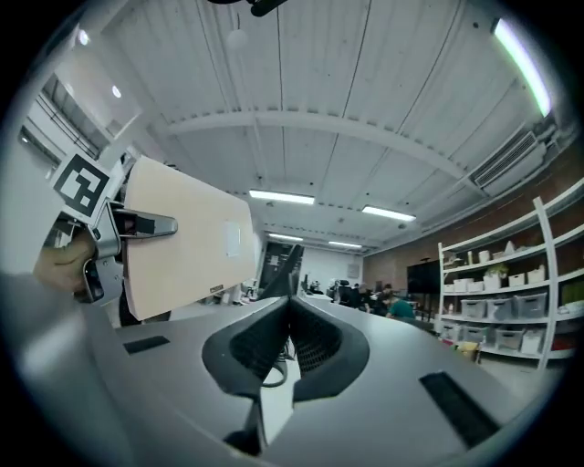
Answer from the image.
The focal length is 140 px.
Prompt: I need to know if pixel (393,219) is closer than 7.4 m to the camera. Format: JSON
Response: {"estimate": true}

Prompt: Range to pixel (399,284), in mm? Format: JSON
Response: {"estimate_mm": 3677}

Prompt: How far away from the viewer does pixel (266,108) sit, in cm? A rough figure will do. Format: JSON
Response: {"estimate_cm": 142}

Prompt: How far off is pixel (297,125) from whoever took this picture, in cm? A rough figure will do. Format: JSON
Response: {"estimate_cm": 141}

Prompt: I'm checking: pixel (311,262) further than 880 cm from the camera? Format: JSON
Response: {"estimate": false}

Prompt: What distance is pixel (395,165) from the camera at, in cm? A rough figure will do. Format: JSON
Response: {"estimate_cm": 181}

